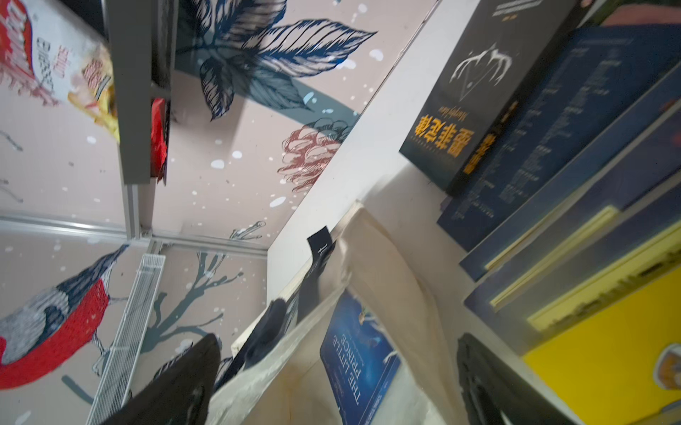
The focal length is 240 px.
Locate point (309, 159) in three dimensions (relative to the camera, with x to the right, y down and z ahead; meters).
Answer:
(-0.079, -0.129, 0.651)

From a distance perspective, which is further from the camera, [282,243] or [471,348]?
[282,243]

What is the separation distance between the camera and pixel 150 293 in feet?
2.155

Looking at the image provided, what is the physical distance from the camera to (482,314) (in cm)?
18.4

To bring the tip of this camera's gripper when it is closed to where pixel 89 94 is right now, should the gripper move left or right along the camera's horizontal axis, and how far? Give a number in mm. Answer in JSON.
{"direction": "left", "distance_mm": 353}

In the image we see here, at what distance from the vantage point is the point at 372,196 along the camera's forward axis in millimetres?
429

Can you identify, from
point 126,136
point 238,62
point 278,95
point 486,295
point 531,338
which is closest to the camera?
point 531,338

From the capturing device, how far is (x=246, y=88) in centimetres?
49.1

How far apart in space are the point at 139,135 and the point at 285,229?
48.7 centimetres

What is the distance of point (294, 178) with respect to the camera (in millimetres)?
700

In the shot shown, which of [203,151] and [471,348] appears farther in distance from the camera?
[203,151]

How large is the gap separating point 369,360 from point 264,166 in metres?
0.511

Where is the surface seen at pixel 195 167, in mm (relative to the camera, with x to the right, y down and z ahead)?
(-375, -103, 626)

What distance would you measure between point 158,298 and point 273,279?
338 mm

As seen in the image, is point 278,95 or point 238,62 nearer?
point 238,62

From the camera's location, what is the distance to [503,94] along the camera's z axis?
0.712 feet

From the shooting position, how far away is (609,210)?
0.136 meters

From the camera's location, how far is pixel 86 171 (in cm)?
57.7

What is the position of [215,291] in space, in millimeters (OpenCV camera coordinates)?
(-417, 260, 811)

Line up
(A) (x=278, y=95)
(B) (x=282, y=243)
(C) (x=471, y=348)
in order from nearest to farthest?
(C) (x=471, y=348), (A) (x=278, y=95), (B) (x=282, y=243)

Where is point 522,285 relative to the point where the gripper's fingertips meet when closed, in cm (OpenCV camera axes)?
(12.7, -0.2, 6.9)

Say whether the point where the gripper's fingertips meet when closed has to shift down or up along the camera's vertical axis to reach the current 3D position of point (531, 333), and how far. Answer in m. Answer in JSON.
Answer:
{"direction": "down", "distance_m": 0.025}

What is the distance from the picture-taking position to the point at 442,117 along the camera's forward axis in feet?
0.968

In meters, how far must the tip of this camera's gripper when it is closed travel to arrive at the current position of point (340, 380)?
0.327

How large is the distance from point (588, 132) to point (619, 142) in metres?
0.030

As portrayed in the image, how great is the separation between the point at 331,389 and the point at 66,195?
798 millimetres

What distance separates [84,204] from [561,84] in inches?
38.95
